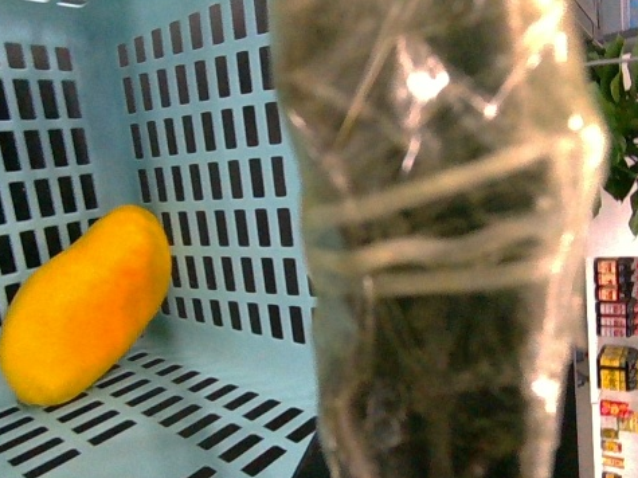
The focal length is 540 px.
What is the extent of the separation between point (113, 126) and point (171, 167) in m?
0.05

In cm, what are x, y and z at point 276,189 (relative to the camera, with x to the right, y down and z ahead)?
(-2.2, -2.5, 28.0)

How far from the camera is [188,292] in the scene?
33.0 cm

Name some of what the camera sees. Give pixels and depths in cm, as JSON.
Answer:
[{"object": "mango", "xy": [85, 305], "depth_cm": 28.2}, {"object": "basket wall", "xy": [208, 137], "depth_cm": 29.7}]

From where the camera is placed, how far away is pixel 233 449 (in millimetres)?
240

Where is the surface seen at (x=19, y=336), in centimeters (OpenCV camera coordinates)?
(-15.0, 4.9, 26.7)

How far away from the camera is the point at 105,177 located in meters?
0.33

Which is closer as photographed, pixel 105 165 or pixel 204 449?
pixel 204 449

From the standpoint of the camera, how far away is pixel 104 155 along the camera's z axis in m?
0.33

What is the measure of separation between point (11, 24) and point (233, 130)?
0.13m

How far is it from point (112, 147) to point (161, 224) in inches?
2.21

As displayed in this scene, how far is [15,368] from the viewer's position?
26.7cm

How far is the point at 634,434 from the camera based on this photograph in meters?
0.09

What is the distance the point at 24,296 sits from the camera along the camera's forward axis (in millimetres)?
274

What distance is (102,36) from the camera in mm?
314
